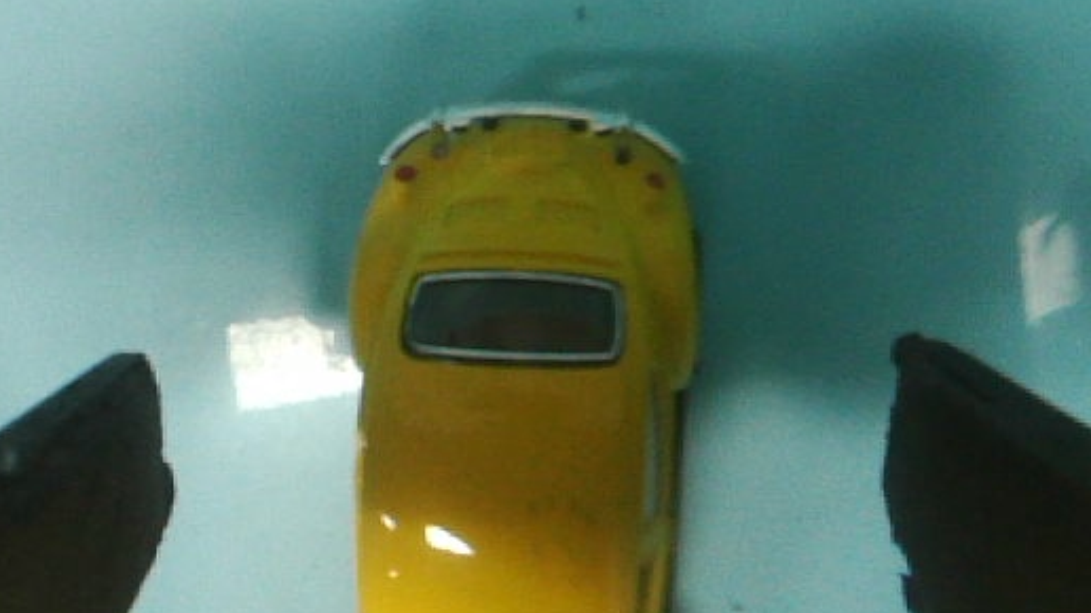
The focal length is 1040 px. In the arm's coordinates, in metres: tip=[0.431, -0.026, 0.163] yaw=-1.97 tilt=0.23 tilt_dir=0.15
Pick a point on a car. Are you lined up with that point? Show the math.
Car: pixel (525, 294)
Where the gripper would land: (515, 473)
Error right in the picture: about 0.000 m
Error up in the picture: about 0.021 m
Picture right, in the arm's axes = (cos(yaw), sin(yaw)) = (cos(-1.97), sin(-1.97)) = (-0.389, -0.921)
Picture up, in the arm's axes = (-sin(yaw), cos(yaw)) = (0.921, -0.389)
Move = error right * picture right + error up * picture up = 0.000 * (-0.389, -0.921) + 0.021 * (0.921, -0.389) = (0.019, -0.008) m
New position = tip + move = (0.431, -0.026) + (0.019, -0.008) = (0.450, -0.034) m
Distance to move = sqrt(0.019^2 + (-0.008)^2) = 0.021 m
Lined up (within 0.02 m)? 0.021 >= 0.02, so no
